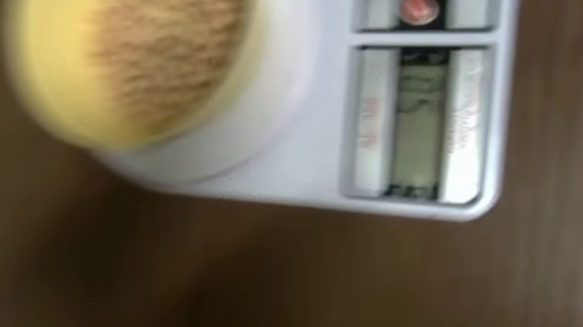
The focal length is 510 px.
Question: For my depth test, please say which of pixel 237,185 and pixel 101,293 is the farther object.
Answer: Pixel 101,293.

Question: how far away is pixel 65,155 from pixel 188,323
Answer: Approx. 136mm.

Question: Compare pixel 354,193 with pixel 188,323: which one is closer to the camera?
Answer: Pixel 354,193.

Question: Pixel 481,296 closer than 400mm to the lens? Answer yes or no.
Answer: Yes.

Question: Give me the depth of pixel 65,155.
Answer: Approx. 314mm.

